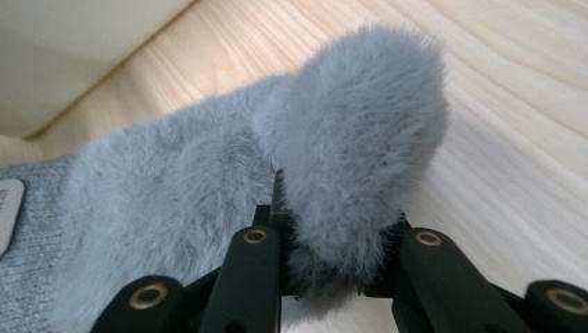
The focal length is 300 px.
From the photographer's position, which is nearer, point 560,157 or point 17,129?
point 560,157

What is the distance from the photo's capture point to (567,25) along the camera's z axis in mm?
146

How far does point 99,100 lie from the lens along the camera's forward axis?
0.788 feet

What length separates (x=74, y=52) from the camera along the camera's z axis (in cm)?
21.1

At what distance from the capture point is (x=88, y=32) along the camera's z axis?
0.206m

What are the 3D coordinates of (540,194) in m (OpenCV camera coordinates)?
(0.106, 0.012, 0.128)

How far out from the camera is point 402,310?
66mm

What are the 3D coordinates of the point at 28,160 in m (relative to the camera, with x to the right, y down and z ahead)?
(-0.217, -0.005, 0.245)

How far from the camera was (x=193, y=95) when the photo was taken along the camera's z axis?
8.27 inches

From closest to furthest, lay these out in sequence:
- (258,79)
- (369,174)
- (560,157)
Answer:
(369,174), (560,157), (258,79)

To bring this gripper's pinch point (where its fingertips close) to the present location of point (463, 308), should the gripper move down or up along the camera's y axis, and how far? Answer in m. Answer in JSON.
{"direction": "down", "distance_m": 0.017}

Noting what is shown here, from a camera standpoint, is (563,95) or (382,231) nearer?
(382,231)

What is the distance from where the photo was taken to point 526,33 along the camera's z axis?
0.151 meters

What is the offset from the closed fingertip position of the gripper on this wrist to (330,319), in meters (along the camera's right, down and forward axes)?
(0.007, 0.060, 0.019)

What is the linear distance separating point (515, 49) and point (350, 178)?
0.141m

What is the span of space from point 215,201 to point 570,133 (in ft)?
0.511

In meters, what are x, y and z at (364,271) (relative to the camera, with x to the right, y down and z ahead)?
(0.017, 0.025, 0.072)

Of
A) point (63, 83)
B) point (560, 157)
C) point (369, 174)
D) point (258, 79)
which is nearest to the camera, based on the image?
point (369, 174)

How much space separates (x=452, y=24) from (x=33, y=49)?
25.9cm

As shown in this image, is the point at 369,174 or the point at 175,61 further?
the point at 175,61

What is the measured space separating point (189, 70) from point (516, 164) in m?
0.208

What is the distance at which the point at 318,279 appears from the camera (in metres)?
0.074

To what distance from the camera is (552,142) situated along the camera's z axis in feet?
0.436

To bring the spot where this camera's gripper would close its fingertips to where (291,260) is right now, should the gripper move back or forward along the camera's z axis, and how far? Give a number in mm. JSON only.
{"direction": "back", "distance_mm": 37}

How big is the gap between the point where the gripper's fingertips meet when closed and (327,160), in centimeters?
4.0

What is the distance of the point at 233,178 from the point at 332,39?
119mm
